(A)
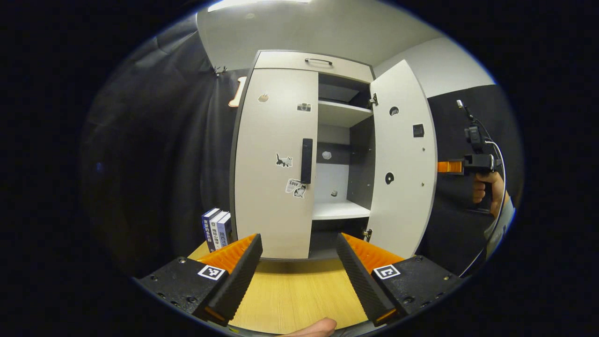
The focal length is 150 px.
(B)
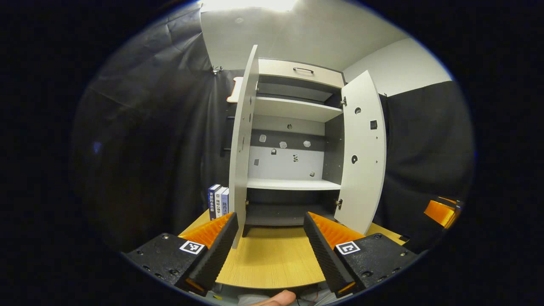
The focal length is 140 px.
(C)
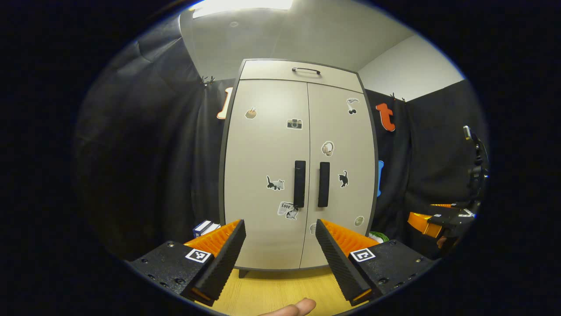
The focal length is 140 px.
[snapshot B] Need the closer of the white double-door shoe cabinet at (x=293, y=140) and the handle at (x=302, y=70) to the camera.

In the depth comparison of the white double-door shoe cabinet at (x=293, y=140) and the handle at (x=302, y=70), the closer one is the handle.

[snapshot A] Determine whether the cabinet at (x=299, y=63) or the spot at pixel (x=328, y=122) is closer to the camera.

Comparing the cabinet at (x=299, y=63) and the spot at pixel (x=328, y=122), the smaller distance from the camera belongs to the cabinet at (x=299, y=63).

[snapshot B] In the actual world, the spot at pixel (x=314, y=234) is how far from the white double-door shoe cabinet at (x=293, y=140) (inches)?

In the real scene, the spot at pixel (x=314, y=234) and the white double-door shoe cabinet at (x=293, y=140) are separated by 31.2 in, point to point.

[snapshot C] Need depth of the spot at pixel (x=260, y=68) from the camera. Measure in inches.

From where the picture was taken, the spot at pixel (x=260, y=68) is about 17.0 in away.

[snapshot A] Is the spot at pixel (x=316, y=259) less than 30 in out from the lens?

Yes

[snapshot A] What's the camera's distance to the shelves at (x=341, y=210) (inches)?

The depth of the shelves at (x=341, y=210) is 21.5 in.

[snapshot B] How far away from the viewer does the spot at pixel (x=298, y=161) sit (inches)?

Relative to the camera, the spot at pixel (x=298, y=161) sits at a depth of 34.2 in.

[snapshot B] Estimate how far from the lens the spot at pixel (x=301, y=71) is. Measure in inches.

The spot at pixel (x=301, y=71) appears at a camera distance of 22.8 in.

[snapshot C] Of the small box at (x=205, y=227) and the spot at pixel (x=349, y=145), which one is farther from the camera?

Checking the spot at pixel (x=349, y=145) against the small box at (x=205, y=227), the farther from the camera turns out to be the small box at (x=205, y=227).

